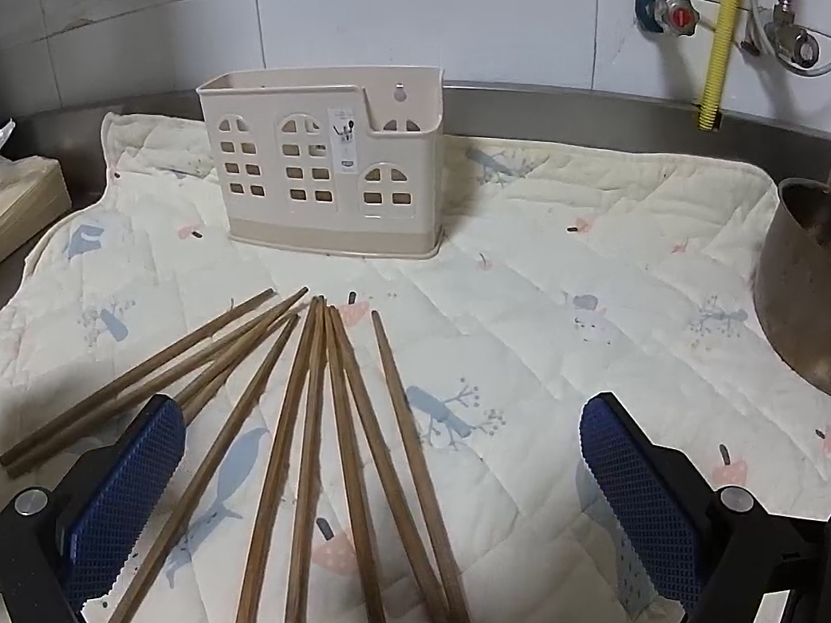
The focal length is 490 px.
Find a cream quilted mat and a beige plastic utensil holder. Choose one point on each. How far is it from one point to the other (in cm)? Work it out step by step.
Cream quilted mat: pixel (539, 293), depth: about 35.0 cm
Beige plastic utensil holder: pixel (327, 166), depth: about 36.7 cm
Offset across the image: about 18.5 cm
Depth offset = 36.7 - 35.0 = 1.7 cm
Total distance = sqrt(offset across the image^2 + depth offset^2) = sqrt(18.5^2 + 1.7^2) = 18.6 cm
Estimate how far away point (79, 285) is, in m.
0.388
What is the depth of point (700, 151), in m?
0.397
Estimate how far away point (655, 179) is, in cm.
40.9
